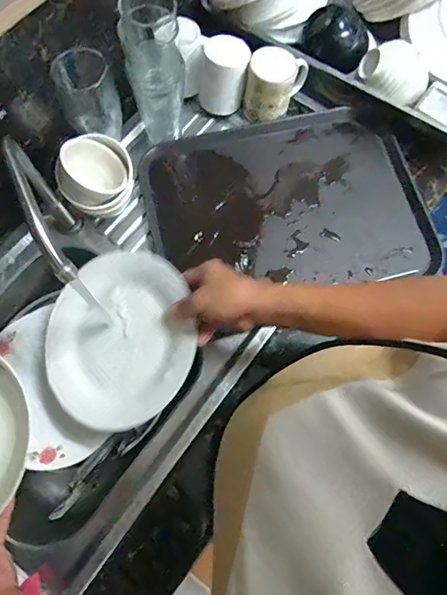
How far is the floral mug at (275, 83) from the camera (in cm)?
70.2
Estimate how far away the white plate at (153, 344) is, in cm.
57.8
